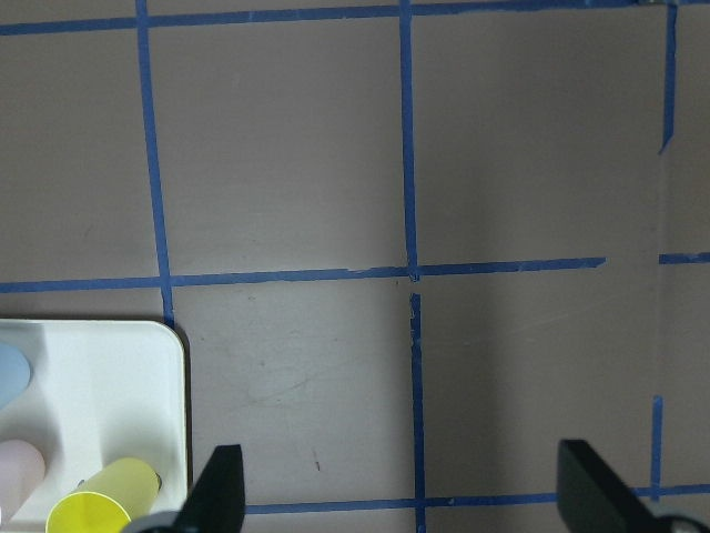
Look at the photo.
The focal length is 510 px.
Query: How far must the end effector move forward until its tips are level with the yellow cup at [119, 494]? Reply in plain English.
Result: Depth-wise, along the approach, the yellow cup at [119, 494] lies in front of the fingers by 0.27 m.
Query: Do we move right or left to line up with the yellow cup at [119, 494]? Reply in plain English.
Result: In this image, the yellow cup at [119, 494] sits on the gripper's left.
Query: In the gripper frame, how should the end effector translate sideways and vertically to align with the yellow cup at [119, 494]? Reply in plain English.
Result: To center the yellow cup at [119, 494] on the tool axis, the gripper moves 0.22 m left and 0.17 m down.
